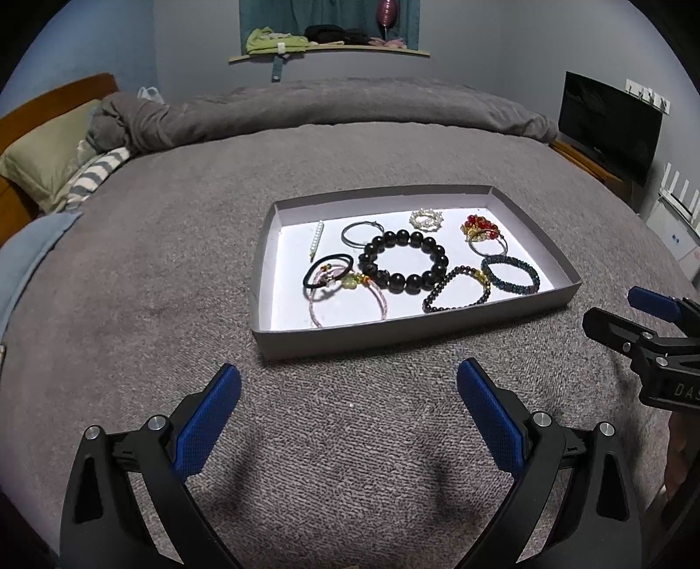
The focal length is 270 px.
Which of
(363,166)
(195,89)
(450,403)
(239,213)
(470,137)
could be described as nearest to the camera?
(450,403)

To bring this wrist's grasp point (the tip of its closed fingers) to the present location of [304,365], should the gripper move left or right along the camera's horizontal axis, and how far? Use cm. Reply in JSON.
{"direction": "left", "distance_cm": 3.2}

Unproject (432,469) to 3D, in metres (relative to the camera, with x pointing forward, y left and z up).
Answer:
(0.129, -0.049, -0.108)

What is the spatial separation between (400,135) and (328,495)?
69.5 centimetres

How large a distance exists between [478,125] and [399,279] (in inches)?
31.53

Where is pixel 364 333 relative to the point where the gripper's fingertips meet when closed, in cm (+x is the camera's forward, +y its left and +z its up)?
(4.3, -1.0, 0.6)

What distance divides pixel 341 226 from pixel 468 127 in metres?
0.719

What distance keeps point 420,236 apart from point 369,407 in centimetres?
18.4

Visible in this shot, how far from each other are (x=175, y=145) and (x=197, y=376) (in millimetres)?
851

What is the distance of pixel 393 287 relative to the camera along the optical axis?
233 mm

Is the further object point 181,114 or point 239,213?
point 181,114

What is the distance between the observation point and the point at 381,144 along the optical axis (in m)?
0.535

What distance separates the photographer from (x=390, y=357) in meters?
0.187

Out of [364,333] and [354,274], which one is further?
[354,274]

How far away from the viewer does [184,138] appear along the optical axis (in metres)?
0.642

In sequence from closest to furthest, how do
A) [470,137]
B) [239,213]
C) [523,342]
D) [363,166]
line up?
[523,342], [239,213], [363,166], [470,137]

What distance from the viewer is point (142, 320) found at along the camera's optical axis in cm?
21.8

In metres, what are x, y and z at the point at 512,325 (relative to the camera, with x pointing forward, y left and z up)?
(0.199, -0.139, -0.031)

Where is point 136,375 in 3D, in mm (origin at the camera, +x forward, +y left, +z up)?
(168, 182, -73)

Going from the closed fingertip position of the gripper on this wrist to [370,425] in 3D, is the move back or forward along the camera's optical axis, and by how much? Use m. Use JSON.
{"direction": "forward", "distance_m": 0.022}

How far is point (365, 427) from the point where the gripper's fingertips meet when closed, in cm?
5.6

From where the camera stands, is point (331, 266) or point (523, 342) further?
point (331, 266)

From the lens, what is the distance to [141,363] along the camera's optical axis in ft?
0.585

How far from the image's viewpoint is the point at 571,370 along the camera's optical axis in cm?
16.0

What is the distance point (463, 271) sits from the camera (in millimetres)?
247

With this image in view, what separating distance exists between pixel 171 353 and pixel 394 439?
189 millimetres

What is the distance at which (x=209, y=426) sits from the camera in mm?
77
